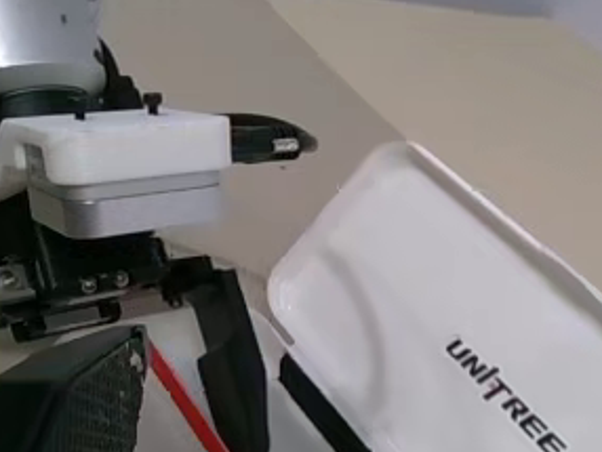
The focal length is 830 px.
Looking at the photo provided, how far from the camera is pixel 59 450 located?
0.237ft

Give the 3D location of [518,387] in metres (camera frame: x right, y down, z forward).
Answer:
(0.076, 0.056, 0.283)

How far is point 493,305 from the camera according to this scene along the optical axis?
0.970ft

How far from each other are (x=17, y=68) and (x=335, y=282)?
0.471 feet

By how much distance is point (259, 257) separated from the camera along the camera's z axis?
406 mm

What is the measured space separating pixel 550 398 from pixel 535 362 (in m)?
0.013

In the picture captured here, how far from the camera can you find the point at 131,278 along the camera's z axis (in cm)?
24.0

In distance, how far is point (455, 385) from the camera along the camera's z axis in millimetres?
296

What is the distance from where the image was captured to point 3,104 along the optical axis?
25.7 cm

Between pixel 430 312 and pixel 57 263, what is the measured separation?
140 millimetres

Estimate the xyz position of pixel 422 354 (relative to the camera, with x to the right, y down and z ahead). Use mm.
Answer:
(45, 48, 306)

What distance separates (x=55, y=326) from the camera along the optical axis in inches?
9.64

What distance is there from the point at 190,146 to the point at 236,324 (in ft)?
0.296

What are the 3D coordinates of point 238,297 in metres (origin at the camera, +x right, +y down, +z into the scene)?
(-0.021, 0.024, 0.278)

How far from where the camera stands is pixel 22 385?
0.077 m

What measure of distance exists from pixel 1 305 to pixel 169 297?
0.055 metres

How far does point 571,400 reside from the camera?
27.2cm
